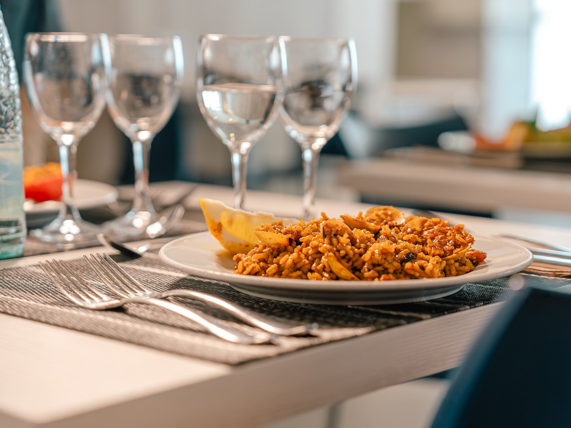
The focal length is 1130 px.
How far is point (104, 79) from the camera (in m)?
1.043
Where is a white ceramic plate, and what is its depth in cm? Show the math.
Pixel: (338, 291)
Opposite edges: (162, 260), (527, 265)
Size in pixels = sqrt((527 - 162)**2 + (265 - 260)**2) = 365 px
True size ~ 24.7 cm
Distance from the camera = focal length * true size / size in pixels = 1130 * 24.7 / 365 = 76.5 cm
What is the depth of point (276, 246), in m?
0.783
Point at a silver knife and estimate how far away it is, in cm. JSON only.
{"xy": [563, 247], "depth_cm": 101.5}
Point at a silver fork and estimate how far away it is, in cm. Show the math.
Pixel: (145, 292)
Opposite edges: (85, 259), (307, 333)
Size in pixels = sqrt((307 - 85)**2 + (333 - 259)**2) = 234 px
True size ~ 16.2 cm
Distance from the camera = focal length * true size / size in pixels = 1130 * 16.2 / 234 = 78.2 cm
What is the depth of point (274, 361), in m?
0.671
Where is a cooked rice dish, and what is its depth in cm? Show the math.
Pixel: (362, 249)
Opposite edges: (233, 256), (484, 253)
Size in pixels = sqrt((484 - 233)**2 + (256 - 253)**2) = 251 px
True size ~ 17.2 cm
Distance from the camera = focal length * true size / size in pixels = 1130 * 17.2 / 251 = 77.4 cm
